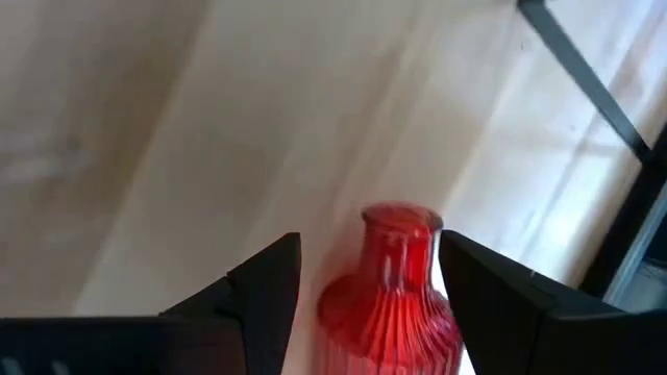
> Tell me the distance from the viewpoint to the red vase.
11.8 centimetres or so.
> I'm trying to aim at the red vase — tell me the sideways and up/down shift.
Correction is 0.6 centimetres right and 3.3 centimetres down.
